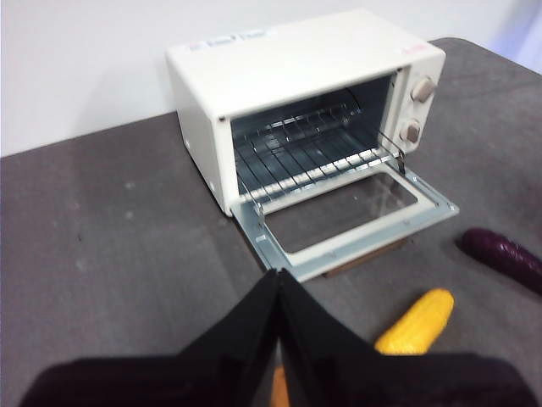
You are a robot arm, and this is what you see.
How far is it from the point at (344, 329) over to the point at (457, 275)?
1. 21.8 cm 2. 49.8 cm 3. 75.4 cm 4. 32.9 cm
2
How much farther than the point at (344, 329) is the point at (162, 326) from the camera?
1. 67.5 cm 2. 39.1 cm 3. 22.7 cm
2
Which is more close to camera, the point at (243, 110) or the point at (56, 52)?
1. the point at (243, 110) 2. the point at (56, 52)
1
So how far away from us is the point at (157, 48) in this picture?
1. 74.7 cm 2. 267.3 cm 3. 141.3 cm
1
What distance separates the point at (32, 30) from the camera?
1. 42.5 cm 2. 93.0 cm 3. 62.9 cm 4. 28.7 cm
3
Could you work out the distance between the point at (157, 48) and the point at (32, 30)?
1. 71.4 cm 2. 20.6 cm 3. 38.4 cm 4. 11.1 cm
2
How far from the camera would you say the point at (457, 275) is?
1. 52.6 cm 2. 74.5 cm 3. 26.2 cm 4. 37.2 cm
1
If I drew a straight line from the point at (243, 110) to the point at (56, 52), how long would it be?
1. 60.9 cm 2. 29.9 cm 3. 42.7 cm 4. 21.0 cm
3
